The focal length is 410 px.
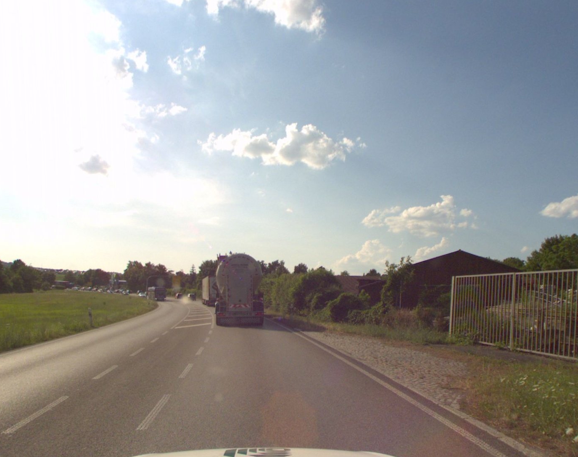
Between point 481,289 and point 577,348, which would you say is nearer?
point 577,348

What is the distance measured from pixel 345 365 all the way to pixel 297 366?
3.46ft

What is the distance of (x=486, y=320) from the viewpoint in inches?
580

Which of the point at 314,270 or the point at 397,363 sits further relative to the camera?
the point at 314,270

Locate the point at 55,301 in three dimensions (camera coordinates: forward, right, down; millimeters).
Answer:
(55187, -33824, 10183)

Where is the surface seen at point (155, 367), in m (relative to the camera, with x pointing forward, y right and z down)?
(8.25, -2.90, 2.93)

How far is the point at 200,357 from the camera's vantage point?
9.65 metres

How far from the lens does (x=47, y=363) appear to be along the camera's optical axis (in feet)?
28.8

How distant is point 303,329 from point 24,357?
37.0 feet

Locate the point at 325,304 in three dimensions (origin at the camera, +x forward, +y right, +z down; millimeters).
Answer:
(27715, 2418, 5166)

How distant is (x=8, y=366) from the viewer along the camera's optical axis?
8405 mm

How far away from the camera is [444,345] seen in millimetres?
14162

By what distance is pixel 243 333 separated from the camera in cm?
1635

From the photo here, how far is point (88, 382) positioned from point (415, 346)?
33.0ft

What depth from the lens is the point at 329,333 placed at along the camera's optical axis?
16.8 m

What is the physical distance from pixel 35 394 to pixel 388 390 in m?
5.69

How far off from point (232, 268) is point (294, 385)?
14568 mm

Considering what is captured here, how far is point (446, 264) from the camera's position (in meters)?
48.6

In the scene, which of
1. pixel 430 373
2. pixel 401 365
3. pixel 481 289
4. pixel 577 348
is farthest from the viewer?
pixel 481 289

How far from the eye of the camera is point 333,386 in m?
6.55

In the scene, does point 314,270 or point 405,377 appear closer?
point 405,377

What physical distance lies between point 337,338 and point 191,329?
7.14 m

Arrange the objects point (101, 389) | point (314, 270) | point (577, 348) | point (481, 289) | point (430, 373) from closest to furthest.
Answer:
point (101, 389) < point (430, 373) < point (577, 348) < point (481, 289) < point (314, 270)
